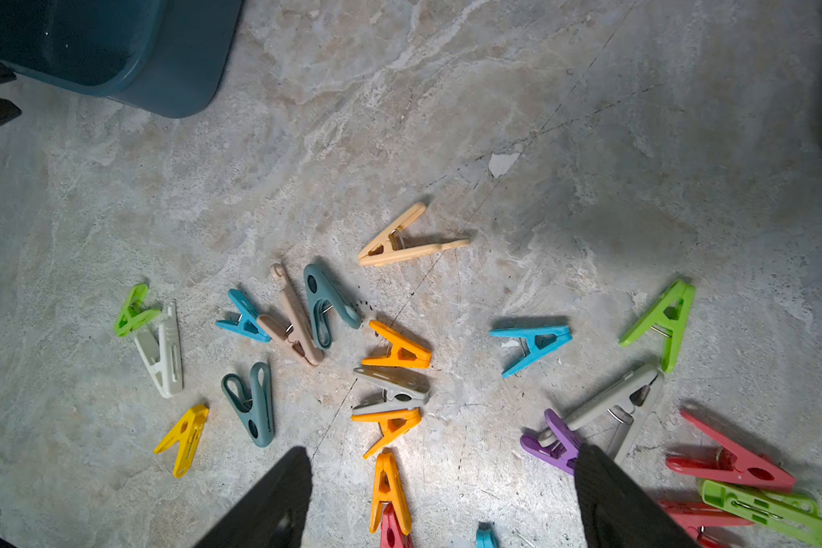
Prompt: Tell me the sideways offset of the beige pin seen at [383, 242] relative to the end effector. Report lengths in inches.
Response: left 1.4 in

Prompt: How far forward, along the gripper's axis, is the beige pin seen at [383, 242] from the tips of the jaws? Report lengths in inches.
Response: 5.9 in

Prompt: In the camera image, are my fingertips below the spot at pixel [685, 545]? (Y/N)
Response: N

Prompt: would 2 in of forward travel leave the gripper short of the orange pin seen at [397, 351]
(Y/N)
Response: Y

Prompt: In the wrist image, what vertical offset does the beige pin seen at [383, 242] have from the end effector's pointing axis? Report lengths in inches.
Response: up 0.2 in

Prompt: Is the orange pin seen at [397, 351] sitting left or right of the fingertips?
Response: left

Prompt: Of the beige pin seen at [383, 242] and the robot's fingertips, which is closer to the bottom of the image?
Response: the robot's fingertips

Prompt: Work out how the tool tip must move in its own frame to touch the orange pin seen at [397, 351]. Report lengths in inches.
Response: left 1.0 in, down 2.2 in, forward 4.7 in

